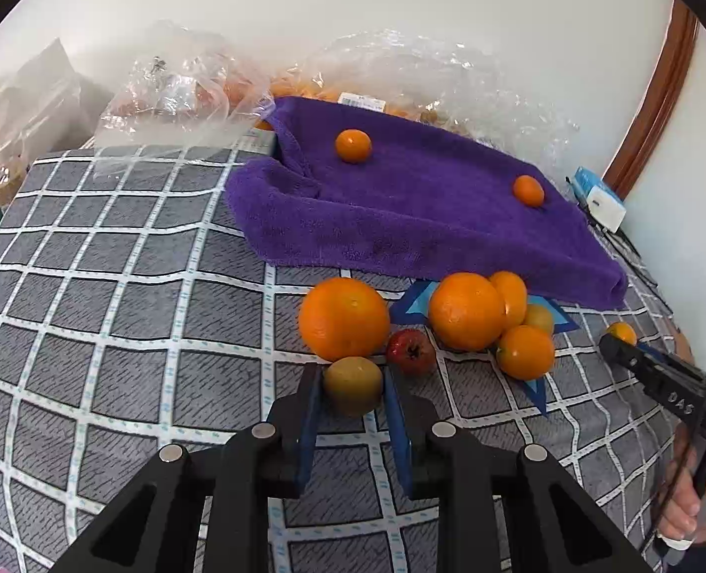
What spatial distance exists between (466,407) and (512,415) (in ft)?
0.099

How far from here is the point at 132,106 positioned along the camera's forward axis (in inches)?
7.61

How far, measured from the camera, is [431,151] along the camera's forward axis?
1.043 ft

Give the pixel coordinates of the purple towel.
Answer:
(407, 208)

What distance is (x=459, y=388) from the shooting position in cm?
14.0

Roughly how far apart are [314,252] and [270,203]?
0.036 metres

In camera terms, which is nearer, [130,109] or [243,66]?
[130,109]

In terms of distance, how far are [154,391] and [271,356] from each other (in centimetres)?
5.5

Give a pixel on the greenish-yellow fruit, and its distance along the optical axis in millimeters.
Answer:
[353,385], 112 millimeters

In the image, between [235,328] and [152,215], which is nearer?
[235,328]

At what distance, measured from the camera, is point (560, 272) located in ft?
0.642

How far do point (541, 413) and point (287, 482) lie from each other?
0.147m

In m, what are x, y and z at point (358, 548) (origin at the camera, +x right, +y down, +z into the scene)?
(0.002, 0.094, 0.081)

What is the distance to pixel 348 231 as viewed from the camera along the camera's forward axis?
156 mm

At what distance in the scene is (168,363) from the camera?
111mm

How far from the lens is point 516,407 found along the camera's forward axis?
0.455ft

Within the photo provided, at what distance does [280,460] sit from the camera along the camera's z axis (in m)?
0.069

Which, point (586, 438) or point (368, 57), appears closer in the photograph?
point (586, 438)

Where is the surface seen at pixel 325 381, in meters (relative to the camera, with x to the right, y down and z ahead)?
(-0.011, 0.037, 0.115)
